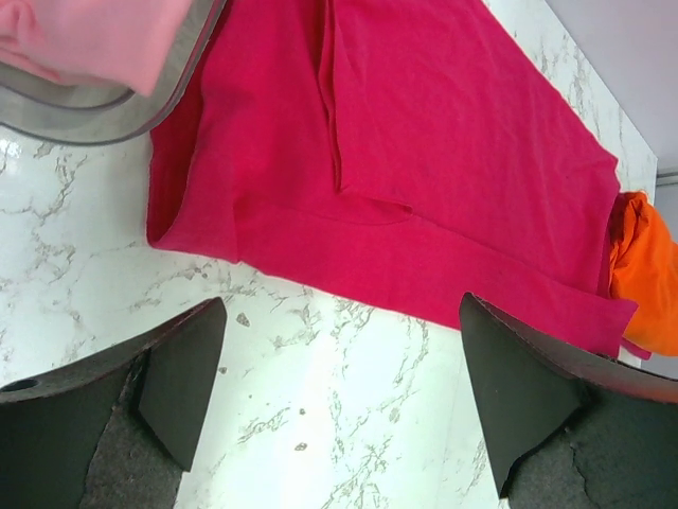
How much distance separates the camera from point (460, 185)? 40.9 cm.
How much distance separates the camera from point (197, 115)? 23.9 cm.
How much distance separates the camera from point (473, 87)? 42.4 cm.
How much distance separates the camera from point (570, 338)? 53.6 cm.
